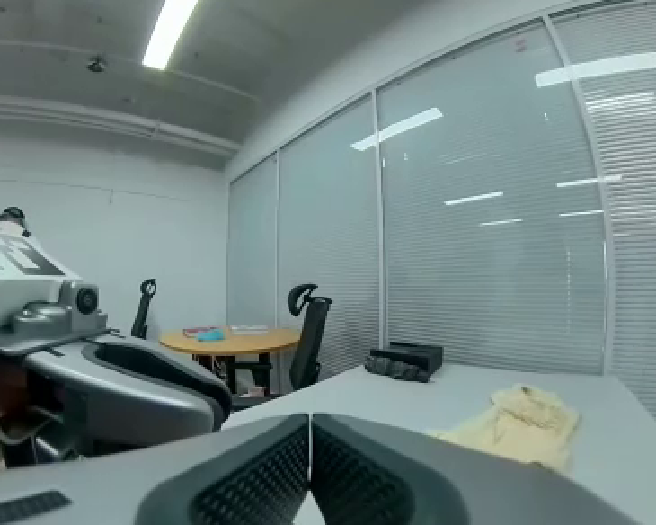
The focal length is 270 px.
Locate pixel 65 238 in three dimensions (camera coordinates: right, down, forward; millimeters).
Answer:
(-2474, -260, 1958)

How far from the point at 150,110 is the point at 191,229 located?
1430mm

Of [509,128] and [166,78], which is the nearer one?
[509,128]

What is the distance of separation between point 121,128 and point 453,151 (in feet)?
9.229

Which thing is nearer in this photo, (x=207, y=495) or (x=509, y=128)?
(x=207, y=495)

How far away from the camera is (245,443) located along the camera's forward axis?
81mm

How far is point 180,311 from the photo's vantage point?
2538 mm

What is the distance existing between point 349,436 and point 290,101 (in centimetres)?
261.0

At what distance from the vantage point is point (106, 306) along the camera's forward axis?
2.122m

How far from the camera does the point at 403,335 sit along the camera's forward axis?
136.7 cm

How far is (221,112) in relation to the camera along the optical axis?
9.781 ft

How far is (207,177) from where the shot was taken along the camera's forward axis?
9.481 feet

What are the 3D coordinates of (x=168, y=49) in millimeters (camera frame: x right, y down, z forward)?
(-1119, -1536, 1494)

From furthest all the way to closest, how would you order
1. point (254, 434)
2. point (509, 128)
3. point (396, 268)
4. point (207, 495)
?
1. point (396, 268)
2. point (509, 128)
3. point (254, 434)
4. point (207, 495)

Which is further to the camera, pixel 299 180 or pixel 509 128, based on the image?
pixel 299 180

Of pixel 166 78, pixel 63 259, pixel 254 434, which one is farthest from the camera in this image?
pixel 166 78

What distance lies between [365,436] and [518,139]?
1.375 m

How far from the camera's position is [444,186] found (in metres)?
1.258

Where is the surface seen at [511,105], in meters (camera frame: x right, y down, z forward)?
(0.835, -0.722, 1.025)

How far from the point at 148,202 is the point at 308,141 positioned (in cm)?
178.5

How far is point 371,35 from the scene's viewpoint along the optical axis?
160.7 cm

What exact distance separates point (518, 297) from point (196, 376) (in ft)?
3.989

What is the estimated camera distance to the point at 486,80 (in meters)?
1.101
